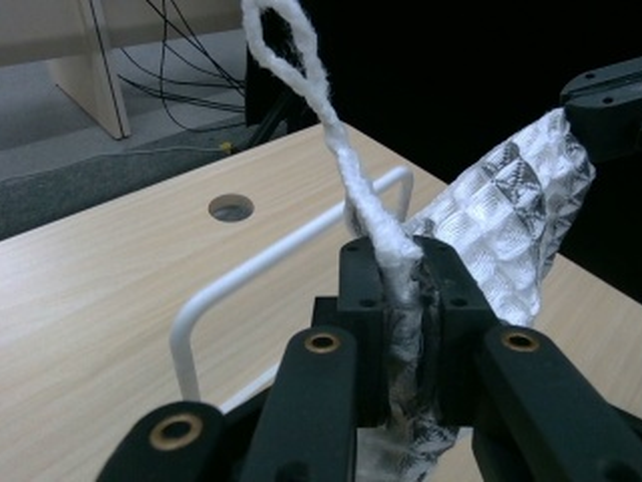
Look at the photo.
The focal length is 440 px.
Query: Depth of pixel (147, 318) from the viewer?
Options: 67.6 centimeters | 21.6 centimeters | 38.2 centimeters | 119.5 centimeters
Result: 38.2 centimeters
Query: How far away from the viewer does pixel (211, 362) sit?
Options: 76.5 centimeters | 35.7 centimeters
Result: 35.7 centimeters
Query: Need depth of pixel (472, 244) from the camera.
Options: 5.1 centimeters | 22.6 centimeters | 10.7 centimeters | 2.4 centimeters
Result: 10.7 centimeters
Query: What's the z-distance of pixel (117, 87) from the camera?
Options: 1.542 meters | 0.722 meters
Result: 1.542 meters
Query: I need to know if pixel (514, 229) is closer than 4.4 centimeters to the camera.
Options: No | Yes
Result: No
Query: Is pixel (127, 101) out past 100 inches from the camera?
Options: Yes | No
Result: No
